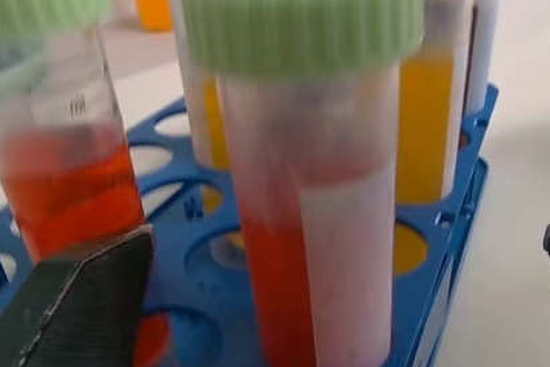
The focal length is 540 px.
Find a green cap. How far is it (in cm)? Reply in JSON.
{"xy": [298, 10], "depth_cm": 6.5}
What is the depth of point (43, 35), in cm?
9.6
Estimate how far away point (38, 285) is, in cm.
6.9
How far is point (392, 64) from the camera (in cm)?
7.4
